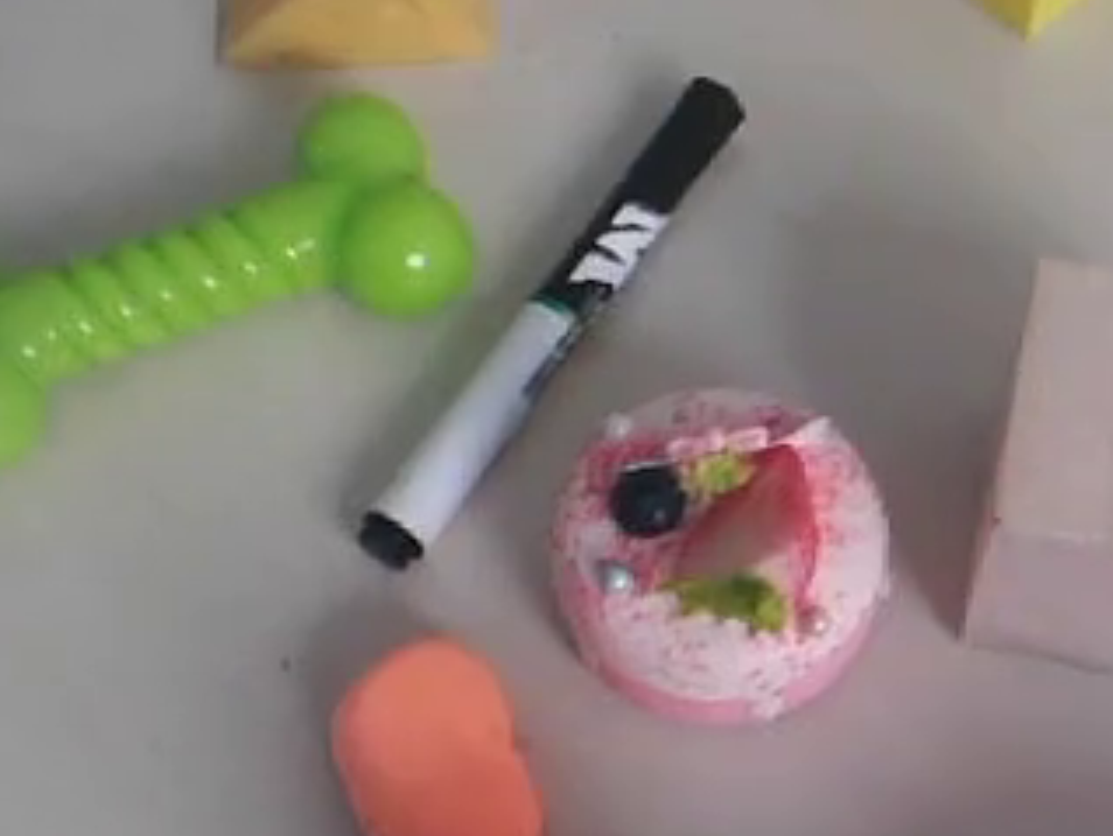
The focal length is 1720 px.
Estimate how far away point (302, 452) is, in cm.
39.4
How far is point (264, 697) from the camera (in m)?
0.37
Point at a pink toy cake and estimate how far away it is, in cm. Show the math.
Position in the image: (719, 543)
Edges: (554, 557), (887, 557)
Apparent span = 887 - 554 = 333 px
Real span ≈ 6.6 cm
Distance = focal length · real span / apparent span = 1720 · 6.6 / 333 = 34.1 cm
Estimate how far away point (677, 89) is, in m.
0.44
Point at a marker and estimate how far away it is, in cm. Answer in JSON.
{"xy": [624, 229], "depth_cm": 40.4}
